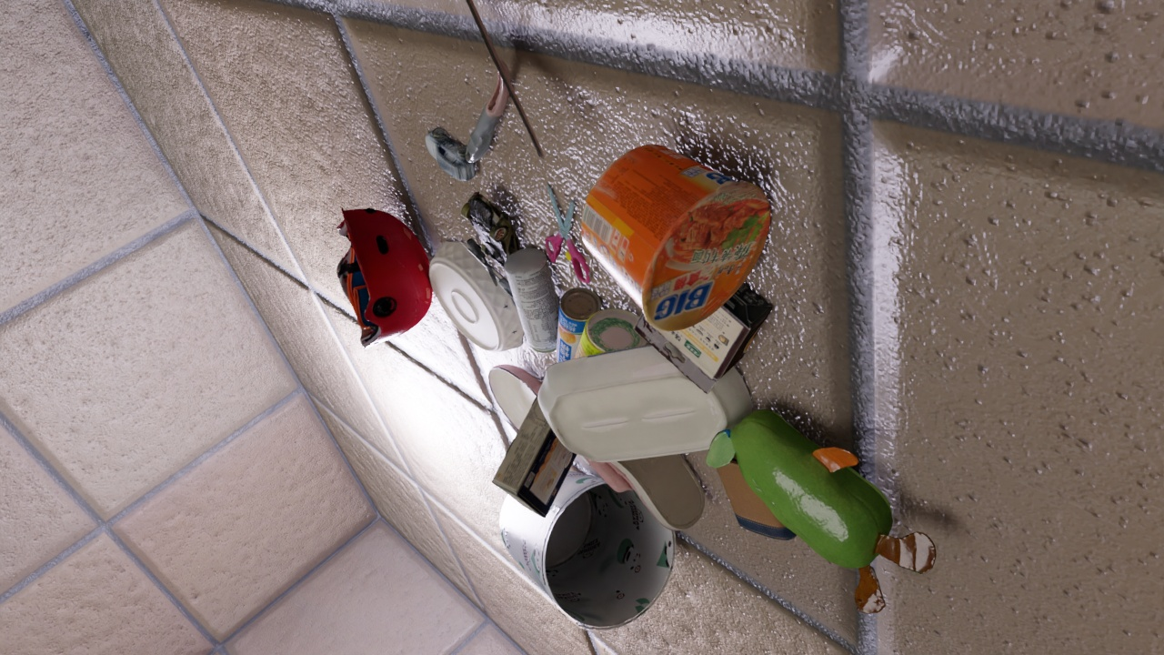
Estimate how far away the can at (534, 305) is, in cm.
114.1
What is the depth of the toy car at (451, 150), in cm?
110.9
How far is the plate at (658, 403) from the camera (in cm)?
98.7
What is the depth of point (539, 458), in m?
1.171
